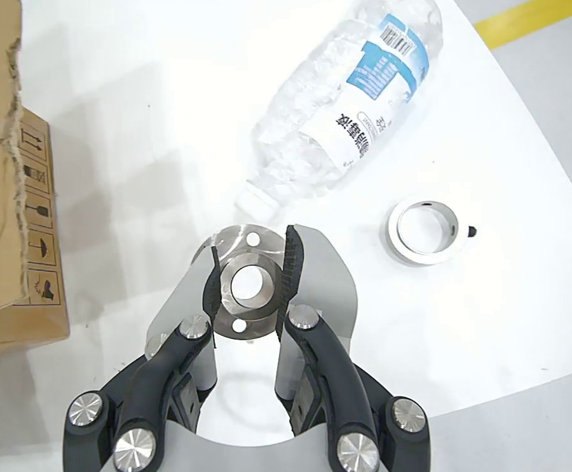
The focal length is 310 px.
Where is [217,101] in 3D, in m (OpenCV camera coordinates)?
(-0.065, -0.121, 0.270)

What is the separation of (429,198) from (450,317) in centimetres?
8.3

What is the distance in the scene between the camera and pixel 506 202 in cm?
21.6

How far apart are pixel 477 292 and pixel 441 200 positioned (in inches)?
2.64

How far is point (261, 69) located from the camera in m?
0.267

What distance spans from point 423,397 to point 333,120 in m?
0.191

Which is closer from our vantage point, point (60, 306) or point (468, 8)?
point (60, 306)

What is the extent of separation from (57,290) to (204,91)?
22.6 cm

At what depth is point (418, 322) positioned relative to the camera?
213 millimetres

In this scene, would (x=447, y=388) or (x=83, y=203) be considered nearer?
(x=447, y=388)

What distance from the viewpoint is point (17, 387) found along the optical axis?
0.851 feet

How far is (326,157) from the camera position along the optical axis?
19.5 cm

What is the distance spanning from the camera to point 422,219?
0.731 feet

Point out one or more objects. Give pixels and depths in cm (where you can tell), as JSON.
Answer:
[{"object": "ring", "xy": [422, 254]}, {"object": "table", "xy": [506, 298], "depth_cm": 20.7}, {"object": "bottle", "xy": [352, 104], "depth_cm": 19.0}, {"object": "metal flange", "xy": [234, 241]}]

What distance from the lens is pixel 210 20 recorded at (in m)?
0.287

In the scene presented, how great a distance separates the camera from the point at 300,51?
0.862ft

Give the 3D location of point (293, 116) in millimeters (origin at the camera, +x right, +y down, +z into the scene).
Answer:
(3, -83, 212)

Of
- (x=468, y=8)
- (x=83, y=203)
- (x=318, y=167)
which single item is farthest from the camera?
(x=468, y=8)
